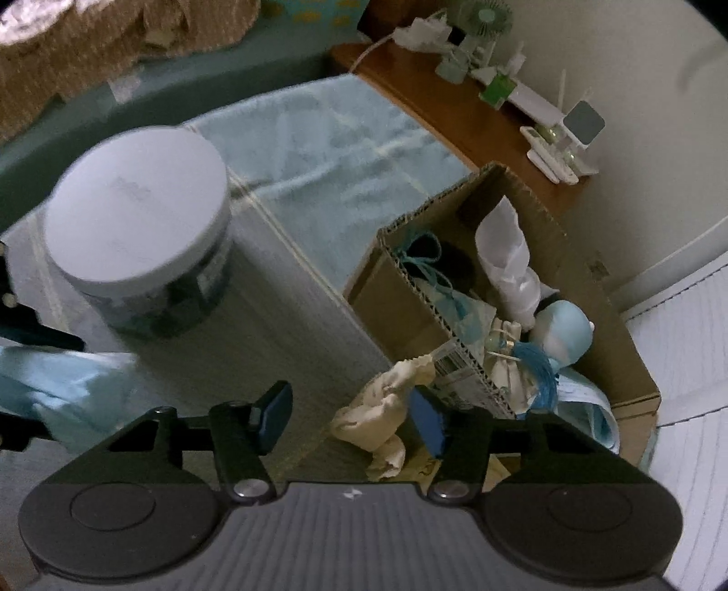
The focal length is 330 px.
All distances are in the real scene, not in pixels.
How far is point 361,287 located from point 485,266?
3.15 inches

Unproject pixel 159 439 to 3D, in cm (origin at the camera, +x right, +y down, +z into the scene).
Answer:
(-4.7, 3.1, 6.8)

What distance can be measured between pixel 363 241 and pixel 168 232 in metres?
0.14

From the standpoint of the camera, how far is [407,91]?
447mm

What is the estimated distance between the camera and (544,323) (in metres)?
0.20

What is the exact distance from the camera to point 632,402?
198 mm

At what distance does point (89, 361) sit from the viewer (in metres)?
0.11

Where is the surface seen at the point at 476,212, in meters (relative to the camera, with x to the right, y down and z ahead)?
(0.094, -0.076, 0.240)

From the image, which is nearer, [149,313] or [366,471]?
[149,313]

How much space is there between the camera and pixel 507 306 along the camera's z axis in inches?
7.76

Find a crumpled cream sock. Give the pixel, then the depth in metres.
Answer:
[387,409], 0.161 metres

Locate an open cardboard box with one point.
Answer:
(605, 318)

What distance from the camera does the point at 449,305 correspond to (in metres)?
0.18

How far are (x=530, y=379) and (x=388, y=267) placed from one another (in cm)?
11.4

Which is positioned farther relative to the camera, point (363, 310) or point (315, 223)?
point (315, 223)

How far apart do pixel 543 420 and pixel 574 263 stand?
0.550ft

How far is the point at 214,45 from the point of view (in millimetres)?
407

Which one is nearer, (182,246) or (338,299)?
(182,246)

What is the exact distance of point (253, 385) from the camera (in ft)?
0.58
